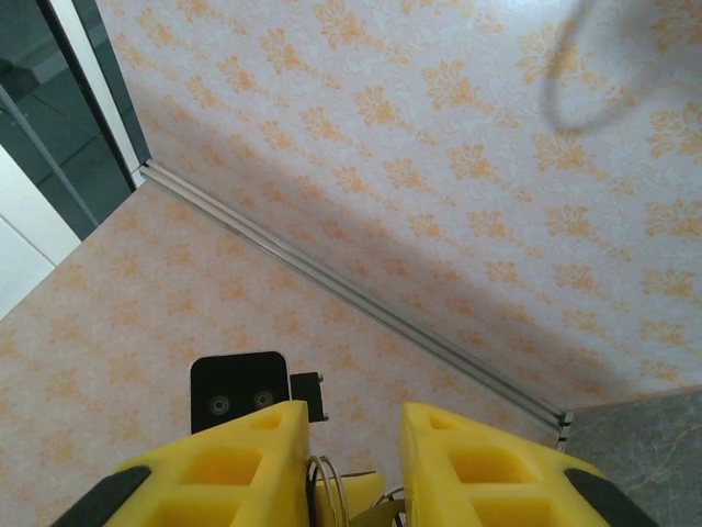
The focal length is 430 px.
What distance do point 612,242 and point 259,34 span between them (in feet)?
1.456

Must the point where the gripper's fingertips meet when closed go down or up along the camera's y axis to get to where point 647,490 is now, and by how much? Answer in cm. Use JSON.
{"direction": "down", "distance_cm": 25.1}

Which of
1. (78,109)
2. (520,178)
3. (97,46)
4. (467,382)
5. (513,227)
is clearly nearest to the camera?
(520,178)

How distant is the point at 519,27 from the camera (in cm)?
33.4

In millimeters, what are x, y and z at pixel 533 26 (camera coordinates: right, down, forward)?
(138, -180, 329)

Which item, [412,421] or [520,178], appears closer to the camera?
[412,421]

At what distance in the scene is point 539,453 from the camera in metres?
0.068

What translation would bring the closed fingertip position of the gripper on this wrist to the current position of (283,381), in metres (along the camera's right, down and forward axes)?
(-0.032, 0.019, 0.097)

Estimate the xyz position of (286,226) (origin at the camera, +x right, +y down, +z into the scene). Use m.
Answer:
(-0.128, -0.062, 0.799)

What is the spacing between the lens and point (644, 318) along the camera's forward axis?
0.514 meters

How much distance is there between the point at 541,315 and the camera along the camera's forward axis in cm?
61.5

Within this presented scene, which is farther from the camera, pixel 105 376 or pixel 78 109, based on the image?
pixel 78 109

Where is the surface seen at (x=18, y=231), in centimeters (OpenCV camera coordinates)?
(-162.8, -13.9, 204.8)

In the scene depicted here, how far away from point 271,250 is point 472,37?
574 millimetres

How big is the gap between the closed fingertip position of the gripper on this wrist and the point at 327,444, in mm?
700

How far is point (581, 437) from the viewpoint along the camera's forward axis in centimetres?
69.7

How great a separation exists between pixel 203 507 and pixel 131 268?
832mm

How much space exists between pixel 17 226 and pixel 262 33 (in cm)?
217.3

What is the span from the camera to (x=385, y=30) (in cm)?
39.3

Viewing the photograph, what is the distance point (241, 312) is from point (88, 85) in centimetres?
179.1

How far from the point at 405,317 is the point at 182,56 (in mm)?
566

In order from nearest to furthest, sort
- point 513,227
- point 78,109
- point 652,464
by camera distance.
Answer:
point 513,227
point 652,464
point 78,109

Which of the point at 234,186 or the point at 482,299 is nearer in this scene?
the point at 482,299

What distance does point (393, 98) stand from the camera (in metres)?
0.449

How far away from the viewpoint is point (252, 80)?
0.536 meters

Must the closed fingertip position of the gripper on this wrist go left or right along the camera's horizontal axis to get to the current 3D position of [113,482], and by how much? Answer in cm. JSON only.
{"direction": "left", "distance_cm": 3.5}

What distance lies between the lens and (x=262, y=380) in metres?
0.188
